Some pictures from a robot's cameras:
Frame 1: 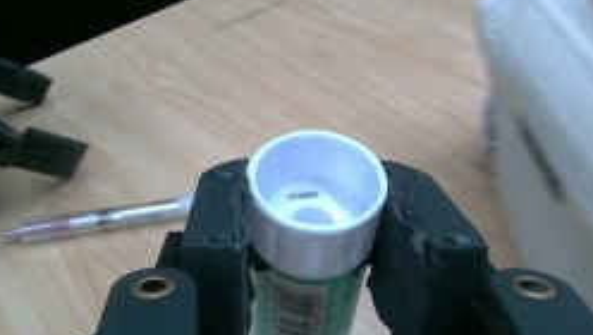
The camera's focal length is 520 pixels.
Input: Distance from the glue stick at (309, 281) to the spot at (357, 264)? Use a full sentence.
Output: Taking depth into account, the spot at (357, 264) and the glue stick at (309, 281) are 0.9 centimetres apart.
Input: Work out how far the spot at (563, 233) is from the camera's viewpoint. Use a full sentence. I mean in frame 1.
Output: The range from the camera to the spot at (563, 233) is 19.2 centimetres.
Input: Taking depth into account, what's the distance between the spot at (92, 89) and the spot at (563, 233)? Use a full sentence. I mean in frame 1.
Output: Measured point to point, the spot at (92, 89) and the spot at (563, 233) are 32.7 centimetres apart.
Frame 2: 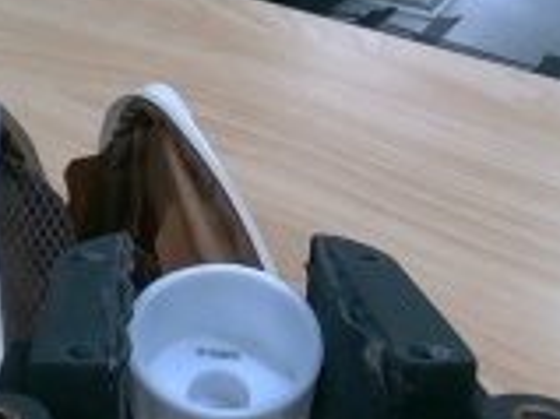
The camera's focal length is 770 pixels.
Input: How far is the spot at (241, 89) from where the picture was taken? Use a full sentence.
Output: The spot at (241, 89) appears at a camera distance of 40.9 centimetres.
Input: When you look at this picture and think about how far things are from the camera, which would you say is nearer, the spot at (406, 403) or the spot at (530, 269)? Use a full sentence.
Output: Out of the spot at (406, 403) and the spot at (530, 269), closest to the camera is the spot at (406, 403).
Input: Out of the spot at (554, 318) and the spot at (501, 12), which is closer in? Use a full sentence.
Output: The spot at (554, 318) and the spot at (501, 12) differ in depth, and the closer of them is the spot at (554, 318).
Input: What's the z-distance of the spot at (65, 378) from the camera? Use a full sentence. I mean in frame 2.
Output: The distance between the lens and the spot at (65, 378) is 7.1 centimetres.
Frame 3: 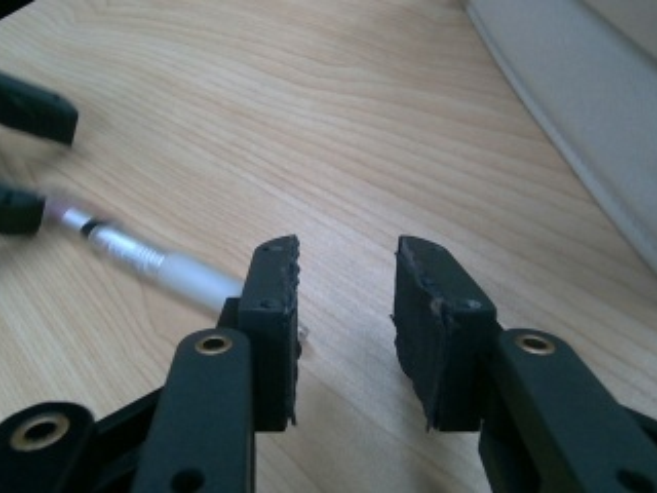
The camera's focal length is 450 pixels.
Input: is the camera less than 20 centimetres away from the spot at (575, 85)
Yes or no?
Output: Yes
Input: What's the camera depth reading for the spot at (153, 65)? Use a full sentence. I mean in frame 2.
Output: The z-distance from the camera to the spot at (153, 65) is 42.9 centimetres.
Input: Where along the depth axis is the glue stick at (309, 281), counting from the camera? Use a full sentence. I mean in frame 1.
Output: The glue stick at (309, 281) has a depth from the camera of 9.1 centimetres.
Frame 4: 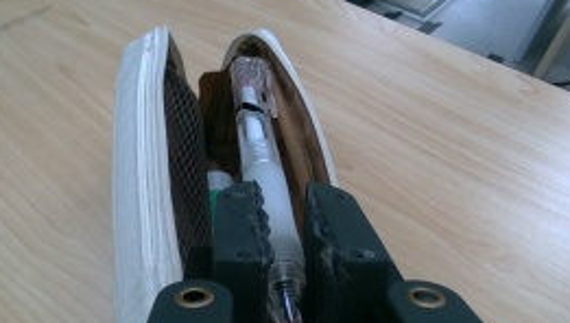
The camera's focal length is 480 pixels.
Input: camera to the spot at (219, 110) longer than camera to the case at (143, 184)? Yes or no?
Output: Yes
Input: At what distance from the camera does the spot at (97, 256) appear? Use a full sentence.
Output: Along the camera's viewing axis, the spot at (97, 256) is 25.5 centimetres out.
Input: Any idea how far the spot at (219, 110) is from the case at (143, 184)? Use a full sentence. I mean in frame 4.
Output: The estimated distance from the case at (143, 184) to the spot at (219, 110) is 13.1 centimetres.
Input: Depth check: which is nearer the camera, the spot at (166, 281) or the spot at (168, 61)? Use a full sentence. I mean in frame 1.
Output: From the camera's viewpoint, the closer of the spot at (166, 281) and the spot at (168, 61) is the spot at (166, 281).
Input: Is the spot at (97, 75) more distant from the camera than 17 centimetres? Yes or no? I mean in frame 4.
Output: Yes
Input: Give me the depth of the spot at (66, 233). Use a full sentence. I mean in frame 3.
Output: In camera coordinates, the spot at (66, 233) has a depth of 17.6 centimetres.
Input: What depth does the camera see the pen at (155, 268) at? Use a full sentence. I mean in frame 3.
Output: The pen at (155, 268) appears at a camera distance of 15.4 centimetres.
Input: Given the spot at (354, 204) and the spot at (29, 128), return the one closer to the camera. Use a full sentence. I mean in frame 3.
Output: Between the spot at (29, 128) and the spot at (354, 204), the nearer to the camera turns out to be the spot at (354, 204).
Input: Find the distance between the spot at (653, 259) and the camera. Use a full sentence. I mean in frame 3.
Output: From the lens, the spot at (653, 259) is about 12.1 centimetres away.
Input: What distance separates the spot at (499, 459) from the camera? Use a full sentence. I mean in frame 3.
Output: In camera coordinates, the spot at (499, 459) has a depth of 6.9 centimetres.
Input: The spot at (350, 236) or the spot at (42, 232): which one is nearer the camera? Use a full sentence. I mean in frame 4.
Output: Between the spot at (350, 236) and the spot at (42, 232), the one that comes first in depth is the spot at (350, 236).
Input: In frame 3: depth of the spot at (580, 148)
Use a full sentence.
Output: Along the camera's viewing axis, the spot at (580, 148) is 13.9 centimetres out.
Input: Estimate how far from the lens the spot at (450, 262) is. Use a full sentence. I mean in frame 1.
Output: The scene depth at the spot at (450, 262) is 7.5 centimetres.
